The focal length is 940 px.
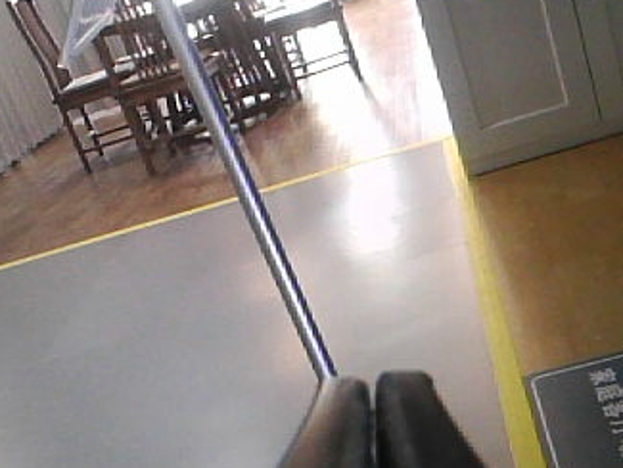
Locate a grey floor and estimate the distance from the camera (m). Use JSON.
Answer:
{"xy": [66, 365], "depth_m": 2.929}

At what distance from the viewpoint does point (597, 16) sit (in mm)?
3098

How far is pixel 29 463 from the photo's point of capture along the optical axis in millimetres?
2412

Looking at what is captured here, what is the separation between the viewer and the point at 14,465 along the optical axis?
2431 millimetres

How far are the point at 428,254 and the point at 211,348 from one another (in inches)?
26.70

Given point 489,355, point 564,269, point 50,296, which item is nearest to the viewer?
point 489,355

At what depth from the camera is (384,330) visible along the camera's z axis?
240.9cm

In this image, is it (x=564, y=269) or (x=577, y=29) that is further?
(x=577, y=29)

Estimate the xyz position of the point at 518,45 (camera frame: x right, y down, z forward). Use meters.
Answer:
(0.701, -0.641, 3.166)

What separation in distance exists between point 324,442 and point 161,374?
2578 mm

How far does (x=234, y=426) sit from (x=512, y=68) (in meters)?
1.657

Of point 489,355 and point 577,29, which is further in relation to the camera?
point 577,29

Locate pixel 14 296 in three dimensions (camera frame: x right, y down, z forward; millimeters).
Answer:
(-1139, 239, 3746)

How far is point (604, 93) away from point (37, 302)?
218.7 centimetres

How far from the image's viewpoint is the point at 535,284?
234.7cm

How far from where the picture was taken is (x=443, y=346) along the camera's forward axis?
2.217 m

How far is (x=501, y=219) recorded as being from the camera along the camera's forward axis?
2.824 meters

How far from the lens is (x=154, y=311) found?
3.092 metres
